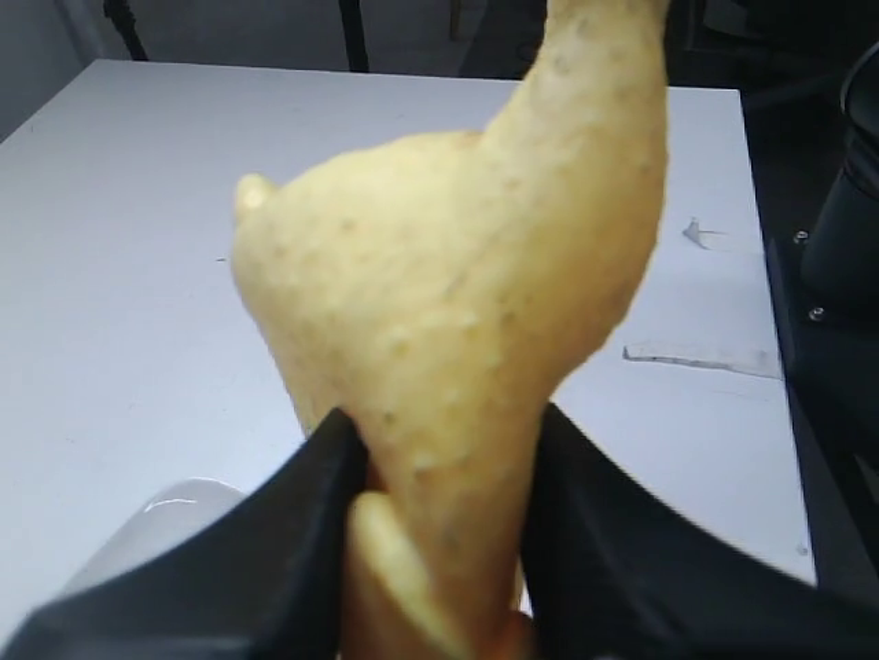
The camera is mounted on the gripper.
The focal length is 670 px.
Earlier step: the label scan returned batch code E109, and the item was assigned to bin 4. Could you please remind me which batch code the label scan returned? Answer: The label scan returned batch code E109.
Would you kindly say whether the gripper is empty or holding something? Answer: Holding something
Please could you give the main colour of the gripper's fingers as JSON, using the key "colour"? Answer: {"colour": "black"}
What move in the plane perpendicular to the gripper's axis makes the tool tip face the chicken @ [466, 303] head-on? No need to be exact. Answer: right: 0.00m, up: 0.04m
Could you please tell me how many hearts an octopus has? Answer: Three hearts
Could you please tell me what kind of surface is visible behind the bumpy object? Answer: A white tabletop
